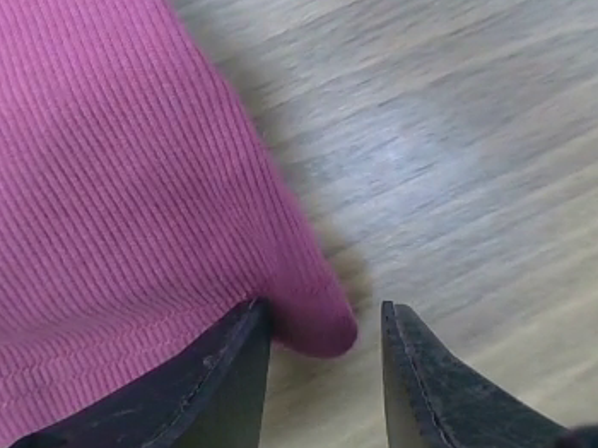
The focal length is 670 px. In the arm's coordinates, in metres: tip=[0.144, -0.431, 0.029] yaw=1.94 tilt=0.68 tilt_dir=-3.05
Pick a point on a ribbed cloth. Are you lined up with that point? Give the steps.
Ribbed cloth: at (43, 195)
Going straight down, the gripper lands at: (320, 311)
Error right in the picture ≈ -0.056 m
Error up in the picture ≈ 0.029 m
Picture right, in the arm's axes = (cos(yaw), sin(yaw)) = (cos(1.94), sin(1.94)) = (-0.361, 0.933)
Picture up, in the arm's axes = (-sin(yaw), cos(yaw)) = (-0.933, -0.361)
Move = error right · picture right + error up · picture up = -0.056 · (-0.361, 0.933) + 0.029 · (-0.933, -0.361) = (-0.007, -0.063) m
Target = tip + move = (0.144, -0.431) + (-0.007, -0.063) = (0.137, -0.494) m
Length of the move = √((-0.007)² + (-0.063)²) = 0.063 m
Lined up (within 0.02 m)? 0.063 ≥ 0.02, so no
